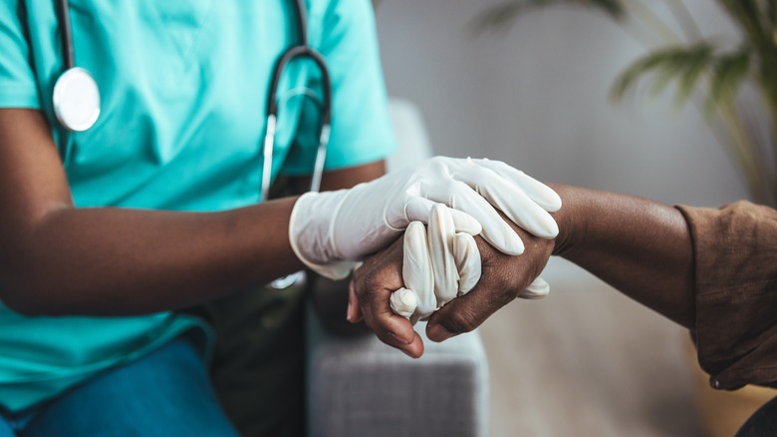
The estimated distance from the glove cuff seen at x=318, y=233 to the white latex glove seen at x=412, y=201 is 4.0 inches.
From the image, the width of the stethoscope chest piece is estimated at 2.0 inches.
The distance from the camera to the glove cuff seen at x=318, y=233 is 37.2 inches.
